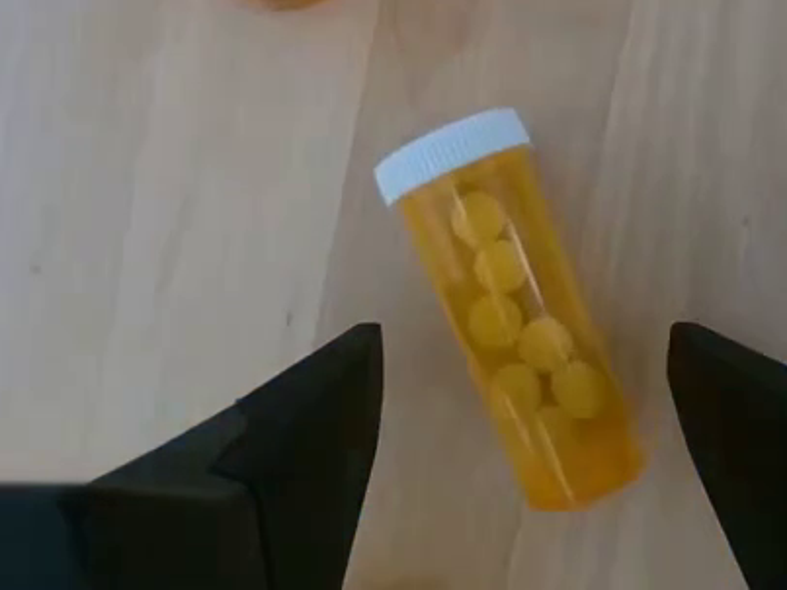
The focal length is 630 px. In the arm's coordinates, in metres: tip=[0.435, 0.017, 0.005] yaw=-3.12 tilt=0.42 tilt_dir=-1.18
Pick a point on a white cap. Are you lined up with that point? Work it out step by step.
White cap: at (491, 131)
Going straight down, the gripper lands at: (530, 354)
Gap right in the image ≈ -0.005 m
Gap up in the image ≈ 0.037 m
Image right, in the arm's axes = (cos(yaw), sin(yaw)) = (cos(-3.12), sin(-3.12)) = (-1.000, -0.022)
Image up, in the arm's axes = (-sin(yaw), cos(yaw)) = (0.022, -1.000)
Move = gap right × image right + gap up × image up = -0.005 × (-1.000, -0.022) + 0.037 × (0.022, -1.000) = (0.006, -0.037) m
New position = tip + move = (0.435, 0.017) + (0.006, -0.037) = (0.441, -0.020) m
Distance to move = √(0.006² + (-0.037)²) = 0.037 m
Lined up (within 0.02 m)? 0.037 ≥ 0.02, so no
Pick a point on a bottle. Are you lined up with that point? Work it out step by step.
Bottle: at (455, 178)
Going straight down, the gripper lands at: (530, 354)
Gap right in the image ≈ -0.010 m
Gap up in the image ≈ 0.029 m
Image right, in the arm's axes = (cos(yaw), sin(yaw)) = (cos(-3.12), sin(-3.12)) = (-1.000, -0.022)
Image up, in the arm's axes = (-sin(yaw), cos(yaw)) = (0.022, -1.000)
Move = gap right × image right + gap up × image up = -0.010 × (-1.000, -0.022) + 0.029 × (0.022, -1.000) = (0.011, -0.029) m
New position = tip + move = (0.435, 0.017) + (0.011, -0.029) = (0.446, -0.012) m
Distance to move = √(0.011² + (-0.029)²) = 0.031 m
Lined up (within 0.02 m)? 0.031 ≥ 0.02, so no
